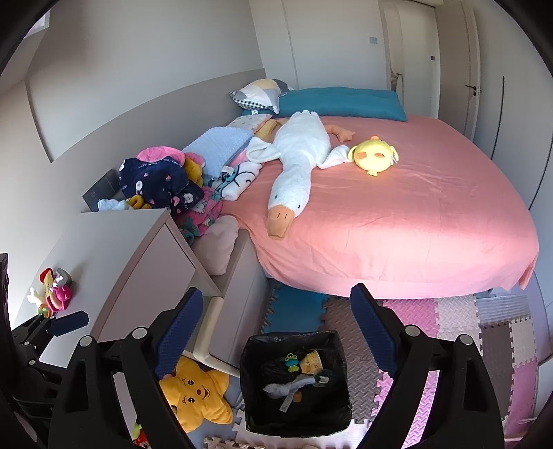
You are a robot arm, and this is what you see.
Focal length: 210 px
Tell me the distance from the viewpoint to the surface at (144,236). Measure in centimeters. No need to be exact.
Depth: 31 cm.
Guess how far the surface at (451,174) is from the lens. Measure in centimeters. No need to be exact.
I'd say 74 cm.
I need to know which of the surface at (261,403) and the surface at (188,111) is farther from the camera.
The surface at (188,111), I'd say.
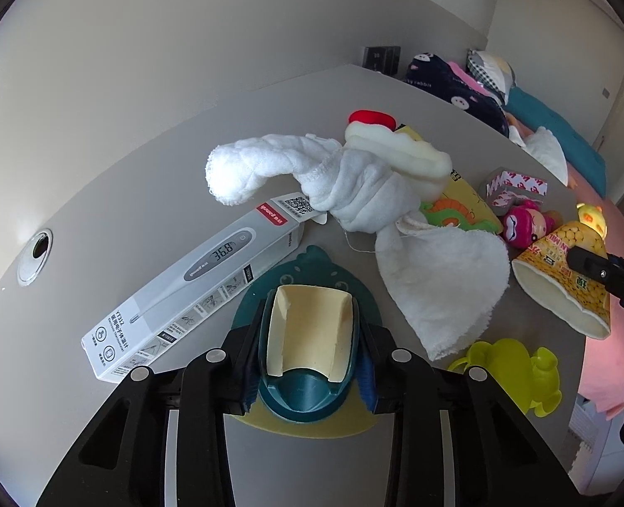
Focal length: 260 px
Tell me the distance from the viewpoint to the surface at (238,177). Measure in centimeters. No need to be exact.
Depth: 13 cm.
Guess how far the surface at (288,444) is from the lens. Measure in centimeters. No need to be exact.
I'd say 10 cm.
I need to know which of the surface at (176,358) and the surface at (225,118) is farther from the camera.
The surface at (225,118), I'd say.
